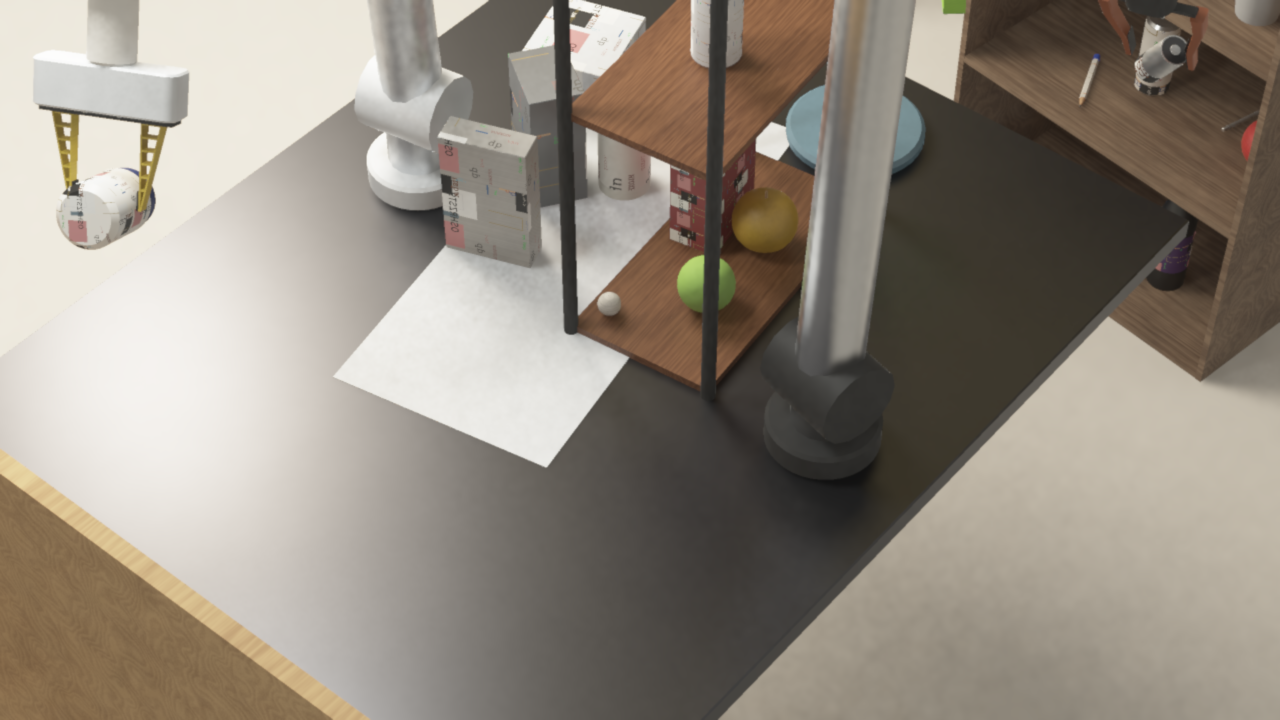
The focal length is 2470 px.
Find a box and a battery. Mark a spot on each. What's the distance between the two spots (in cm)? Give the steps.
Box: at (490, 191), depth ~ 273.7 cm
Battery: at (1161, 59), depth ~ 256.1 cm
Gap across the image ~ 71.7 cm
Depth gap = 273.7 - 256.1 = 17.6 cm
Distance = sqrt(gap across the image**2 + depth gap**2) = sqrt(71.7**2 + 17.6**2) = 73.8 cm
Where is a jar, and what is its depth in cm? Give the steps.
Location: (102, 209)
Opposite edges: (60, 230), (136, 192)
Apparent size = sqrt((136 - 60)**2 + (230 - 192)**2) = 85 px
Real size ~ 7.9 cm
Distance from the camera = focal length * real size / apparent size = 2470 * 7.9 / 85 = 229.6 cm
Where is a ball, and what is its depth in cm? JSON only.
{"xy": [609, 303], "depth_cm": 272.3}
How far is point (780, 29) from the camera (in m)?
2.593
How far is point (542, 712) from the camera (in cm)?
239.3
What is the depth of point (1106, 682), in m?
3.388
